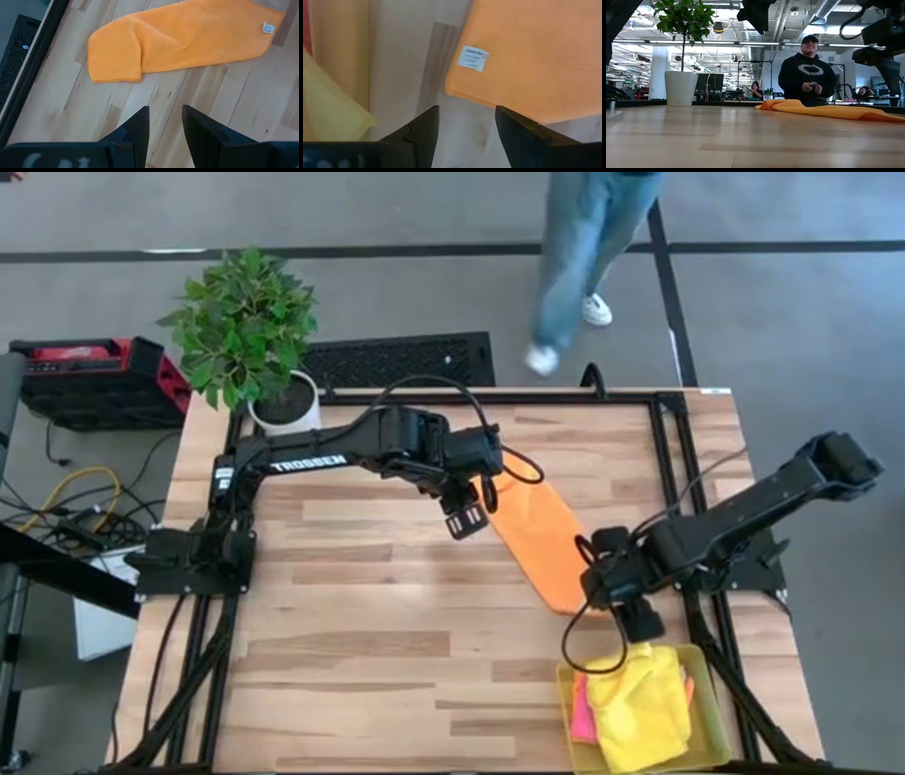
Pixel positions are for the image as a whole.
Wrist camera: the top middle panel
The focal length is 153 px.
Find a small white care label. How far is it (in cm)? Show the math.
Location: (473, 59)
Opposite edges: (460, 53), (485, 62)
Size in the image = sqrt((485 - 460)^2 + (62 - 53)^2) = 27 px
Physical size: about 2.7 cm
Distance = focal length * physical size / size in the image = 153 * 2.7 / 27 = 15.3 cm
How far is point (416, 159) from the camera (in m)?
0.061
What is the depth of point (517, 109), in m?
0.161
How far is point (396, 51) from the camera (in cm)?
15.6
